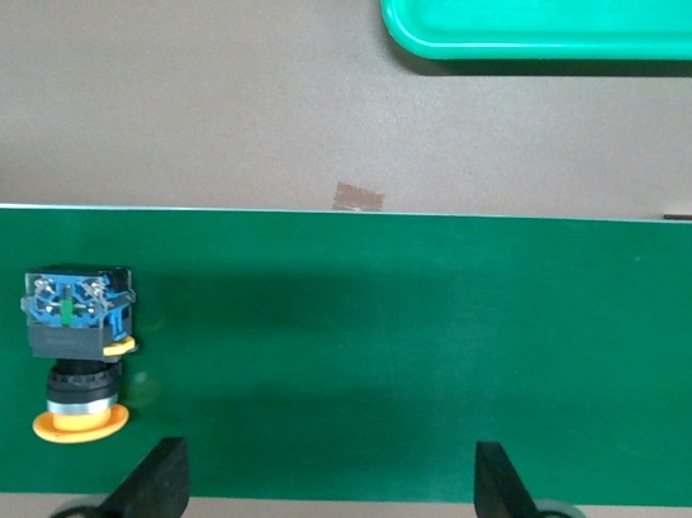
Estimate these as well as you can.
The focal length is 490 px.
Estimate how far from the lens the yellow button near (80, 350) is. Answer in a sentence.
In this image, the depth of the yellow button near (80, 350) is roughly 0.225 m.
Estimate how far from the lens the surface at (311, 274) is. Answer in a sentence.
In this image, the depth of the surface at (311, 274) is roughly 0.237 m.
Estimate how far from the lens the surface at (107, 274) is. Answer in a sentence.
In this image, the depth of the surface at (107, 274) is roughly 0.225 m.
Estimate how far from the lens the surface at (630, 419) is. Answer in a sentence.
In this image, the depth of the surface at (630, 419) is roughly 0.238 m.
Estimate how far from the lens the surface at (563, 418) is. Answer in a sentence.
In this image, the depth of the surface at (563, 418) is roughly 0.240 m.
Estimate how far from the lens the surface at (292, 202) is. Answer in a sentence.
In this image, the depth of the surface at (292, 202) is roughly 0.305 m.
